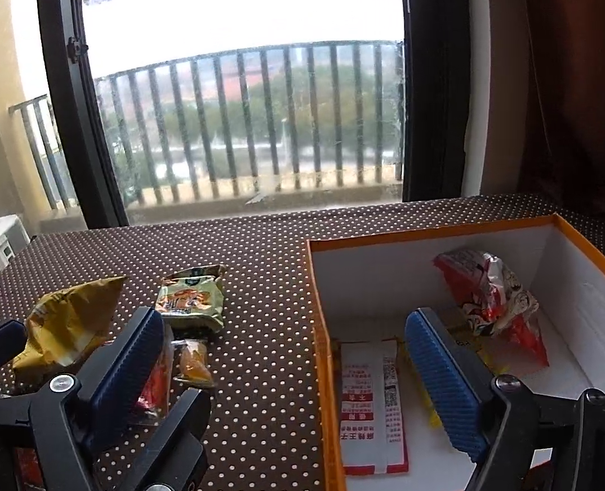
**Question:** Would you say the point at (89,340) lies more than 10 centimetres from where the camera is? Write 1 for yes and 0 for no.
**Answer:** 1

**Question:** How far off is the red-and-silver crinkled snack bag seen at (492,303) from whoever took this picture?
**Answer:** about 26.6 centimetres

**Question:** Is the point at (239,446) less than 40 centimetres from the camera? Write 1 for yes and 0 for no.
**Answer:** 1

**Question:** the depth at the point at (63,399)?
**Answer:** about 6.2 centimetres

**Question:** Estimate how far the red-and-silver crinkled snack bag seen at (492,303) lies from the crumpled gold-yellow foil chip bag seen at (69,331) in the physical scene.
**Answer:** about 37.9 centimetres

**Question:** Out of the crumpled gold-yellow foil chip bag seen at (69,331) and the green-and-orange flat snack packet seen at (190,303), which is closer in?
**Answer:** the crumpled gold-yellow foil chip bag

